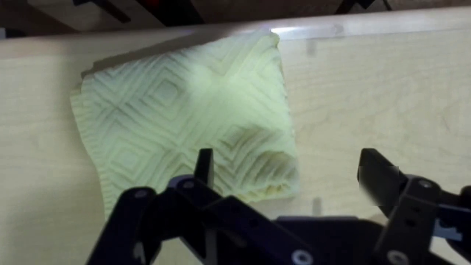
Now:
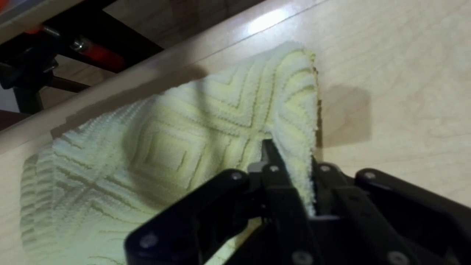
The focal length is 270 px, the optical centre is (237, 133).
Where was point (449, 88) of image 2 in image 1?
[390, 119]
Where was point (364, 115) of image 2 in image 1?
[337, 119]
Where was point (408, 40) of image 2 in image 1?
[380, 82]
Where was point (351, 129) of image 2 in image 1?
[327, 125]
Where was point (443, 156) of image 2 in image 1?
hidden
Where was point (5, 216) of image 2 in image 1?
[52, 106]
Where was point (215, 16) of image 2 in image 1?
out of view
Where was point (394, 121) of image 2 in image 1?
[353, 128]
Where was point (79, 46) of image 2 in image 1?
out of view
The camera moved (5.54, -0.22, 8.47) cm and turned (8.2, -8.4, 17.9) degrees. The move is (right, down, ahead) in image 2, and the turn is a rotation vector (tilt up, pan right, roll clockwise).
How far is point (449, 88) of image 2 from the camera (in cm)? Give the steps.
Match in image 1: (390, 119)
Lens distortion: small
With the camera's turn undone = (390, 119) rotated by (-8.2, 8.4, -17.9) degrees = (438, 101)
Disparity in y = 101 - 88 = 13 px
Pixels from centre = 101 - 133 = -32 px
Depth = (focal length · move down - pixels from centre · move ahead) / disparity = (270 · (-0.22) - (-32) · 8.47) / 13 = (-59.4 - (-271.04)) / 13 = 211.64 / 13 = 16.3 cm
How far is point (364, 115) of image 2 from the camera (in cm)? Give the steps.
Match in image 1: (337, 119)
Lens distortion: small
With the camera's turn undone = (337, 119) rotated by (-8.2, 8.4, -17.9) degrees = (380, 119)
Disparity in x = 380 - 364 = 16 px
Pixels from centre = 380 - 237 = 143 px
Depth = (focal length · move right - pixels from centre · move ahead) / disparity = (270 · 5.54 - 143 · 8.47) / 16 = (1495.8 - 1211.21) / 16 = 284.59 / 16 = 17.8 cm
